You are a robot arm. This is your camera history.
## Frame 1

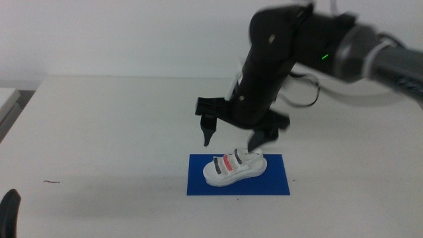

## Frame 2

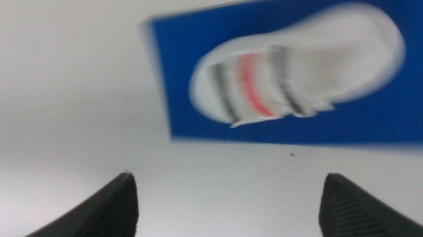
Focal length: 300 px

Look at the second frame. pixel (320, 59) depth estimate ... 18.5 cm
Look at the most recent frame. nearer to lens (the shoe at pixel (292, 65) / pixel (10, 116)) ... the shoe at pixel (292, 65)
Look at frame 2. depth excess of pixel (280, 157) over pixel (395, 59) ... 3.7 cm
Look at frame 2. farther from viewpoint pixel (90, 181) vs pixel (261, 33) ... pixel (90, 181)
